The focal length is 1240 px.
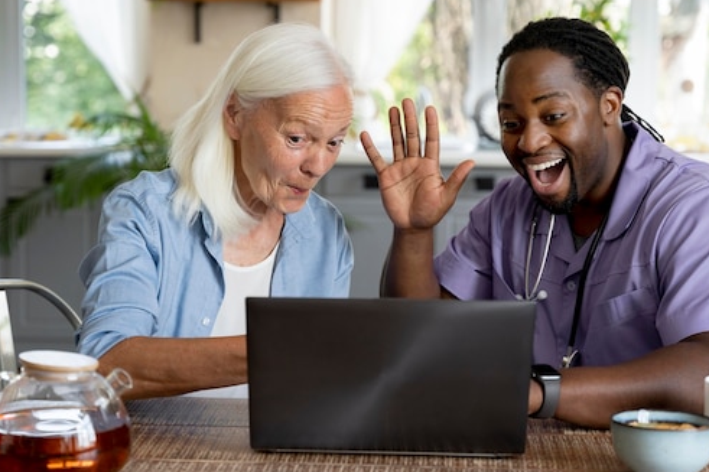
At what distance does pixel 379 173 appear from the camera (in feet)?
6.92

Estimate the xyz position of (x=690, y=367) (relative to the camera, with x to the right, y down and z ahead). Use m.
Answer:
(0.46, 0.18, 1.72)

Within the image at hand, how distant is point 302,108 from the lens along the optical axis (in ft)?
6.79

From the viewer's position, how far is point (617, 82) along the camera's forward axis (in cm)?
209

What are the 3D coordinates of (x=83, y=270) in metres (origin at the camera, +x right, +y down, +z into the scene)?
(-0.45, 0.06, 2.07)

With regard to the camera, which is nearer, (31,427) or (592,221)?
(31,427)

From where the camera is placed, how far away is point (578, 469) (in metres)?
1.50

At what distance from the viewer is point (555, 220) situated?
216 cm

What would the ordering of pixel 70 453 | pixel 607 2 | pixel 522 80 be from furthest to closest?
pixel 607 2, pixel 522 80, pixel 70 453

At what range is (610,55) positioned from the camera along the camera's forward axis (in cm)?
209

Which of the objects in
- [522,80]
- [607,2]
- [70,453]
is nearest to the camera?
[70,453]

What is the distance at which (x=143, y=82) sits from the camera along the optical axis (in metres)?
5.24

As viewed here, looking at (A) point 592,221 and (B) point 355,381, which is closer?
(B) point 355,381

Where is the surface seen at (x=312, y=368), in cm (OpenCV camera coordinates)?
(-5, 16, 149)

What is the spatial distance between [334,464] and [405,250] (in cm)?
74

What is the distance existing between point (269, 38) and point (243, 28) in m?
3.09

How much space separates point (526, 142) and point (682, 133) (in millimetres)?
3338

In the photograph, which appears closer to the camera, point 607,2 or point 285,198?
point 285,198

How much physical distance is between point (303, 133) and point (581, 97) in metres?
0.46

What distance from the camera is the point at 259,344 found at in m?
1.49

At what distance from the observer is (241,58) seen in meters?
2.12

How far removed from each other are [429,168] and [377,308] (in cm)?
72

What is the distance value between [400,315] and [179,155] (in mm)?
845
